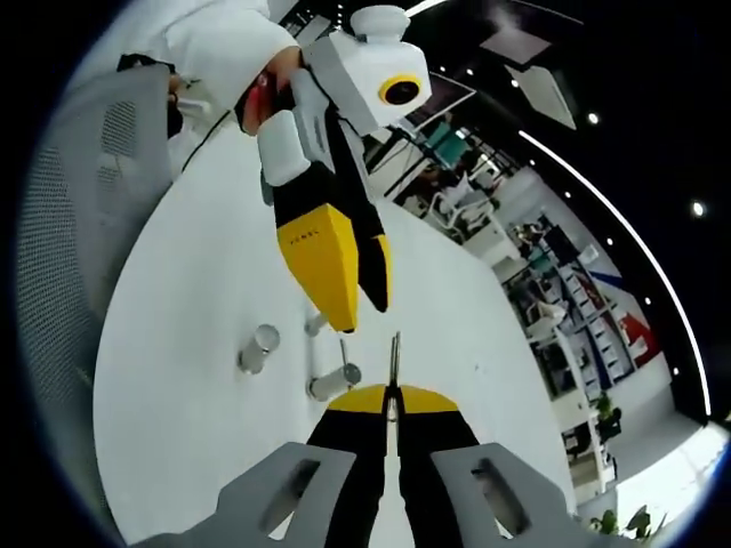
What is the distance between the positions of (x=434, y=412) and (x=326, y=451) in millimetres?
43

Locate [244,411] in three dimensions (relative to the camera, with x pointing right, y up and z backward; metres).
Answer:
(-0.115, -0.113, -0.159)

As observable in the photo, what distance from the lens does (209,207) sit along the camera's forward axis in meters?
0.246

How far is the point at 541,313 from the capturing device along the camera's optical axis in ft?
11.014

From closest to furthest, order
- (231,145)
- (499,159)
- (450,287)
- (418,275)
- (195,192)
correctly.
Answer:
1. (195,192)
2. (231,145)
3. (418,275)
4. (450,287)
5. (499,159)

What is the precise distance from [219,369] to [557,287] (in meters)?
5.675

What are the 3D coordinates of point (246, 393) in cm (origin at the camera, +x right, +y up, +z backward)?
(-11.7, -10.0, -17.0)

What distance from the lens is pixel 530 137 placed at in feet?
12.509

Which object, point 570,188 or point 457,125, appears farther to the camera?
point 570,188

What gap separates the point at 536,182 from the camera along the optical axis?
463.1 centimetres

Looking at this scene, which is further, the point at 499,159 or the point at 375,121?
the point at 499,159

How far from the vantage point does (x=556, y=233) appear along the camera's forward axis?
316.6 centimetres

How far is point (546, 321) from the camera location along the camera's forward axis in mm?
3073

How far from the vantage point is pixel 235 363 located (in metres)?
0.179

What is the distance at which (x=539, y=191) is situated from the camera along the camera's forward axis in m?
4.610

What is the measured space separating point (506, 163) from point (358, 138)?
20.925 ft

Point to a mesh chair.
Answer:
(97, 194)
